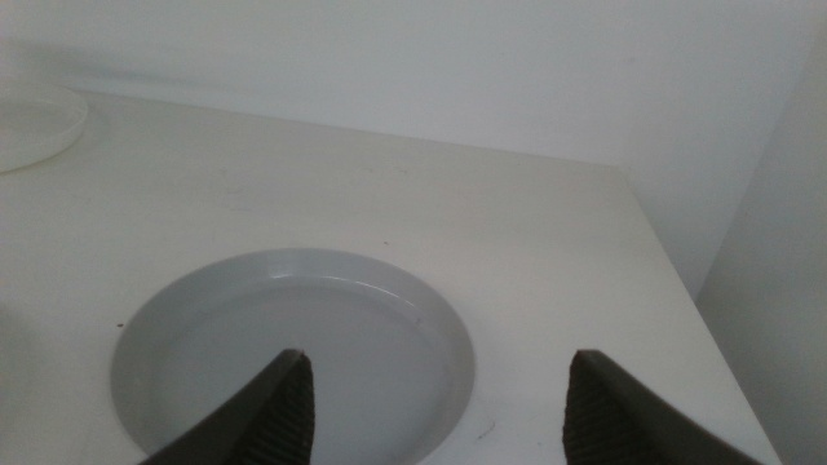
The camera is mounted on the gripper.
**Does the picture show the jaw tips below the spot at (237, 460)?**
no

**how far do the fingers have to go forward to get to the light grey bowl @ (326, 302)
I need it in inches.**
9.2

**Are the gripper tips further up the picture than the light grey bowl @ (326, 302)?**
no

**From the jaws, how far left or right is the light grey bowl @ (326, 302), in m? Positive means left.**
0.064

